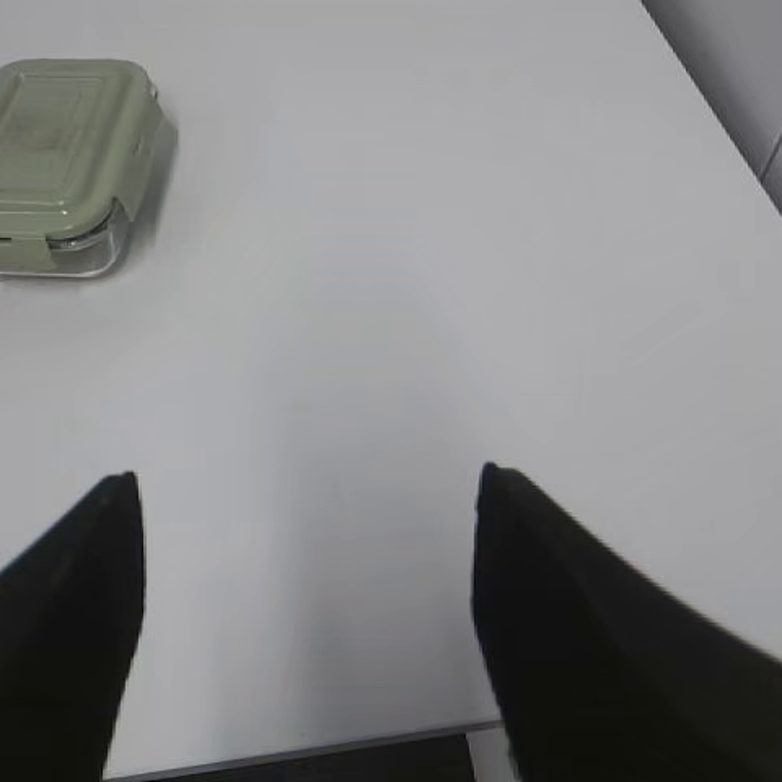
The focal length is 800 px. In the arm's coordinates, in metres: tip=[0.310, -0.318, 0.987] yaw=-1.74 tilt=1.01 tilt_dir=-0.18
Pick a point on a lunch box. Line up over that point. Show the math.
Lunch box: at (43, 163)
Going straight down, the gripper lands at: (289, 743)
Gap right in the picture ≈ -0.127 m
Gap up in the picture ≈ 0.268 m
Picture right, in the arm's axes = (cos(yaw), sin(yaw)) = (cos(-1.74), sin(-1.74)) = (-0.168, -0.986)
Picture up, in the arm's axes = (-sin(yaw), cos(yaw)) = (0.986, -0.168)
Move = gap right × picture right + gap up × picture up = -0.127 × (-0.168, -0.986) + 0.268 × (0.986, -0.168) = (0.286, 0.080) m
Target = tip + move = (0.310, -0.318) + (0.286, 0.080) = (0.596, -0.238) m
Distance to move = √(0.286² + 0.080²) = 0.297 m
Lined up before the move (within 0.02 m)? 0.297 ≥ 0.02, so no
